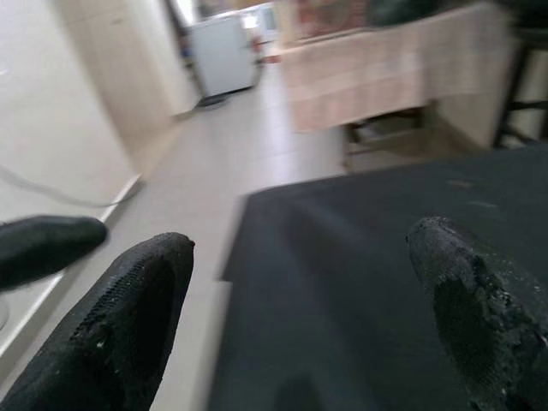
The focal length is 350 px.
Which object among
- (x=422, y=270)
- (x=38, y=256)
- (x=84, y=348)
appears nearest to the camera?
(x=84, y=348)

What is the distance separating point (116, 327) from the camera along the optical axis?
6.4 cm

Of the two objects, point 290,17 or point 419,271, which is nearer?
point 419,271

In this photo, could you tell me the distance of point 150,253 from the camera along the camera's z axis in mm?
101

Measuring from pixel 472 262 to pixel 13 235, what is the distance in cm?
17.2

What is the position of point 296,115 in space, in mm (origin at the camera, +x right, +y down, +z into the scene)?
(66, -245, 995)

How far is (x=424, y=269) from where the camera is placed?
0.297 feet

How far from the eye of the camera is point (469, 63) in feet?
2.968

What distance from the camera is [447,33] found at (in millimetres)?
876

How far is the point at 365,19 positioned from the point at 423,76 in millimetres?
216

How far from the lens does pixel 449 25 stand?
2.844 ft

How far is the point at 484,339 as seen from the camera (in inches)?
2.67

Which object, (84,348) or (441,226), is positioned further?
(441,226)

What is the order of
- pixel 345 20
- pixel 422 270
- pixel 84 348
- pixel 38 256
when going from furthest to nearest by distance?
pixel 345 20
pixel 38 256
pixel 422 270
pixel 84 348

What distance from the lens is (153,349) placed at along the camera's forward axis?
0.230ft

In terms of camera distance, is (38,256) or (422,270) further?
(38,256)

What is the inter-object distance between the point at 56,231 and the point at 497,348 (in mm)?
165

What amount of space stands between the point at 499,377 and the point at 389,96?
98.3 cm

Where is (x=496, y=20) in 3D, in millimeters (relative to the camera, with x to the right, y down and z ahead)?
(543, -442, 853)

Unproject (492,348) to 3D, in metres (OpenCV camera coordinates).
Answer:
(0.042, 0.028, 0.066)

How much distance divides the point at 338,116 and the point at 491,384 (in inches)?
38.32

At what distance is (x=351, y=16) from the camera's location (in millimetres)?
866

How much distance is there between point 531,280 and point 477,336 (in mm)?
15
